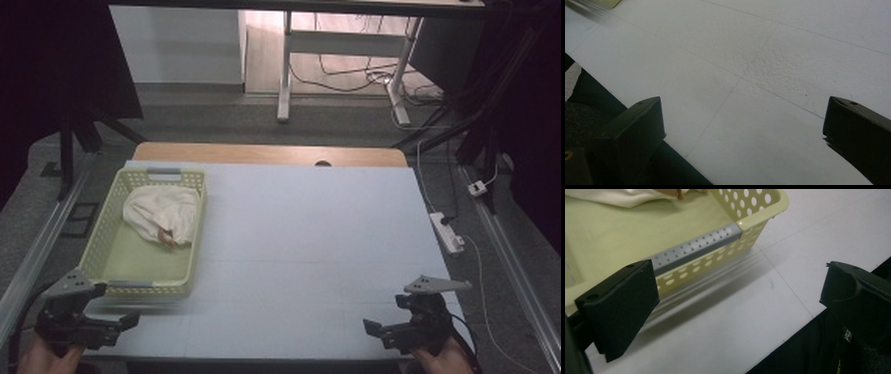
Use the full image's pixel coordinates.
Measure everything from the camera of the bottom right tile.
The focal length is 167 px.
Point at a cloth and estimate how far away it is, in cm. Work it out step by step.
Position in the image: (623, 196)
Endpoints: (578, 198), (682, 198)
Size in pixels = 682 - 578 = 104 px
True size ≈ 12.7 cm
Depth = focal length · true size / size in pixels = 167 · 12.7 / 104 = 20.4 cm
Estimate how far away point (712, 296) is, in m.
0.188
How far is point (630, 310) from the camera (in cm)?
6.8
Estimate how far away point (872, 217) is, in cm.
29.4
